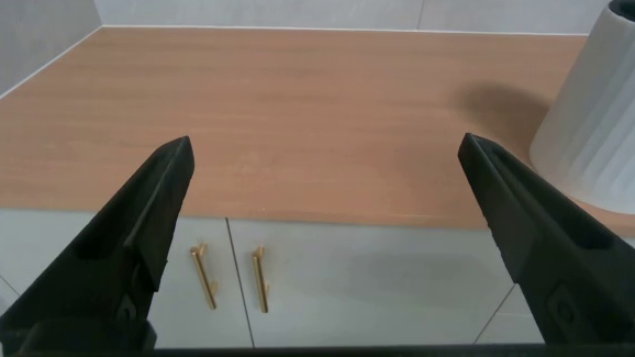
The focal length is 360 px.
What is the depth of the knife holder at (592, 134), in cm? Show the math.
True span ~ 20.4 cm
Endpoints: (592, 30), (592, 204)
Span in the image = 204 - 30 = 174 px
Depth = focal length * true span / span in the image = 360 * 20.4 / 174 = 42.2 cm
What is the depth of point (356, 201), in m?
0.437
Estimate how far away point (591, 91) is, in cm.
38.9
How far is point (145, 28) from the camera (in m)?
0.896
